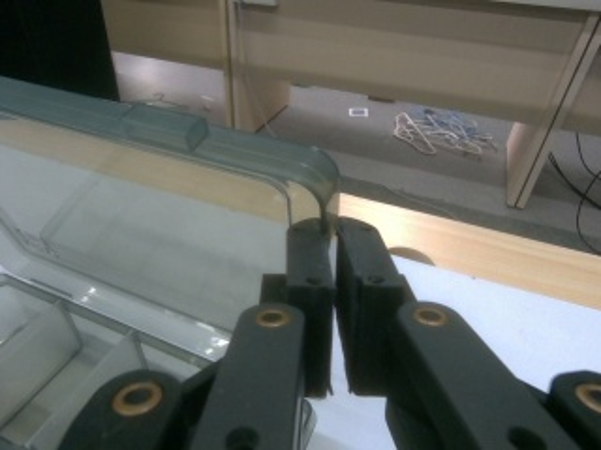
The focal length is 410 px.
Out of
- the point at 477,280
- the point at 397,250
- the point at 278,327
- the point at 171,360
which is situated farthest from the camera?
the point at 397,250

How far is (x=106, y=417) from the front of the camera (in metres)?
0.051

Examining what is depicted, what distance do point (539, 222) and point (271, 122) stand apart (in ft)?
4.181

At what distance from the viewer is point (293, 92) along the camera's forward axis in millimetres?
2400

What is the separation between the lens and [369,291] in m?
0.078

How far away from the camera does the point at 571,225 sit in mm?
1496

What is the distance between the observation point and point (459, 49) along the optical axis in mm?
1353

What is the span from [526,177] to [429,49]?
1.958 ft

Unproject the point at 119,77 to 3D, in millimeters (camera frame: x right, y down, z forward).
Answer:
(-1101, -896, 2448)

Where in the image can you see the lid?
(111,188)

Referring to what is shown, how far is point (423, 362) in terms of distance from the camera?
6.1 cm

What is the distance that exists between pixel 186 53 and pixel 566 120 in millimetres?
1427

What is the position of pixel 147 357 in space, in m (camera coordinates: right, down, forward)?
(-0.077, 0.067, 0.203)

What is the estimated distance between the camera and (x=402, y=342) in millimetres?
67

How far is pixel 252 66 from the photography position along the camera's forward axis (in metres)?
1.624

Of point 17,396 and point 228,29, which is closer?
point 17,396

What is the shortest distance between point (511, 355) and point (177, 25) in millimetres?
1723

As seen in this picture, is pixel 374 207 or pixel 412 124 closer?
pixel 374 207
